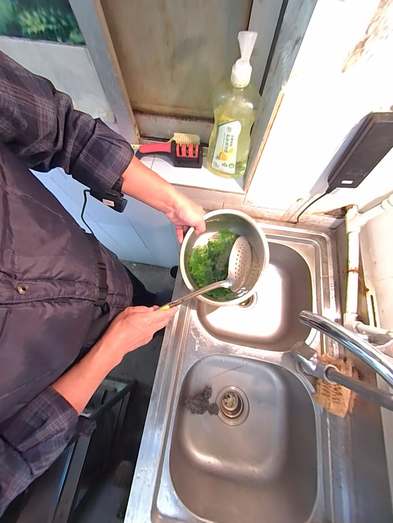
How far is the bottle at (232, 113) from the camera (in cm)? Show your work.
Opposite edges: (252, 31), (220, 177)
Real size ≈ 34.1 cm
Apparent size = √((252 - 220)² + (177 - 31)²) = 149 px
Focal length ≈ 180 px
Distance from the camera = focal length · real size / apparent size = 180 · 34.1 / 149 = 41.2 cm
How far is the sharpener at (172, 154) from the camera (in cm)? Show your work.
Opposite edges: (138, 148), (202, 158)
Real size ≈ 18.9 cm
Apparent size = √((202 - 138)² + (158 - 148)²) = 65 px
Distance from the camera = focal length · real size / apparent size = 180 · 18.9 / 65 = 52.3 cm
